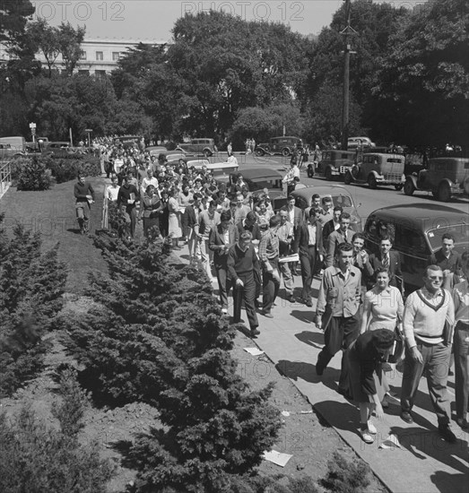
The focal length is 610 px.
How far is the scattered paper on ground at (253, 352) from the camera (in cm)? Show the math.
Endpoints: (244, 351), (263, 351)
Physical size ~ 26.4 cm
Size in the image = 263 - 244 = 19 px
Distance from the camera = focal length * physical size / size in the image = 610 * 26.4 / 19 = 847.6 cm
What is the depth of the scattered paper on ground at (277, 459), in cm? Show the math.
Endpoints: (263, 454), (289, 461)
Physical size ~ 26.2 cm
Size in the image = sqrt((289 - 263)**2 + (461 - 454)**2) = 27 px
Distance from the camera = focal length * physical size / size in the image = 610 * 26.2 / 27 = 591.9 cm
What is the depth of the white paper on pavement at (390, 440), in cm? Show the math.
Endpoints: (379, 445), (401, 445)
Physical size ~ 23.0 cm
Size in the image = 401 - 379 = 22 px
Distance from the camera = focal length * physical size / size in the image = 610 * 23.0 / 22 = 637.7 cm
